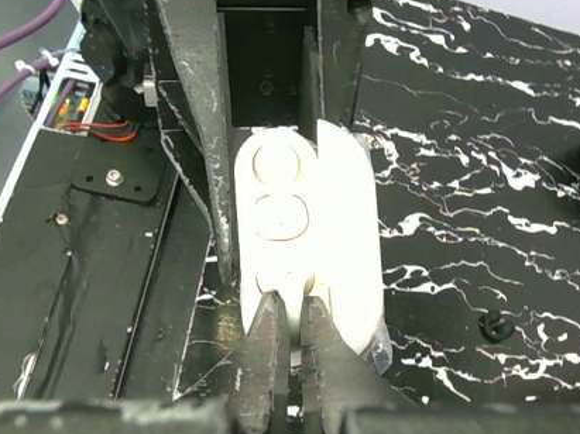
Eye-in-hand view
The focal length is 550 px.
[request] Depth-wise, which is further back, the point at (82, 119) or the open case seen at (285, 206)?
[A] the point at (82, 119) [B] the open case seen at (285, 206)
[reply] A
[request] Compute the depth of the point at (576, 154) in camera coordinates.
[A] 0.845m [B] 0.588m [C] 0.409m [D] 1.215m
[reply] B
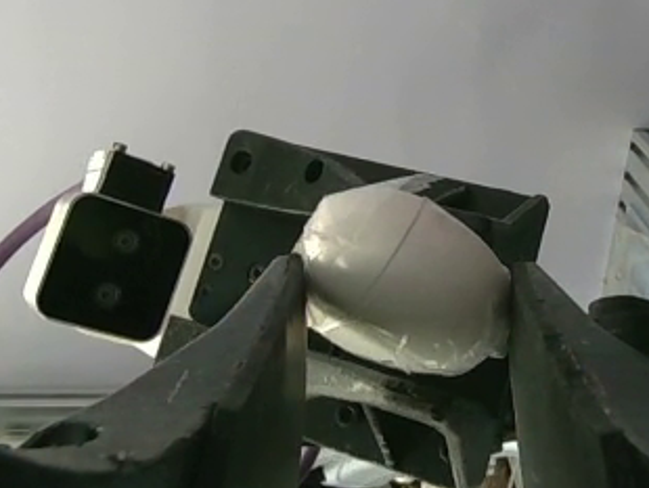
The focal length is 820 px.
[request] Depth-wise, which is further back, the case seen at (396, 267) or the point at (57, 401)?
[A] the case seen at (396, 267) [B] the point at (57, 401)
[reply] B
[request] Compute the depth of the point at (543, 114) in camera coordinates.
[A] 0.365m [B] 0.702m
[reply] B
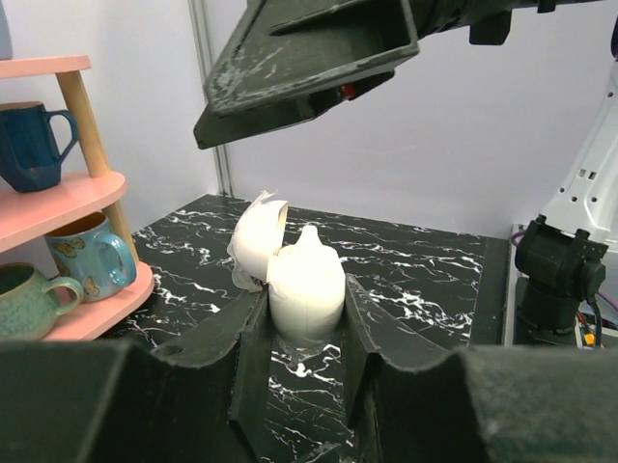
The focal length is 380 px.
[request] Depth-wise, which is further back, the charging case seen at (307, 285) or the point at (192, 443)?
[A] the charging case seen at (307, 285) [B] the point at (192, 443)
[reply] A
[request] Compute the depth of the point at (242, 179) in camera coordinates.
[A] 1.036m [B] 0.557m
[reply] A
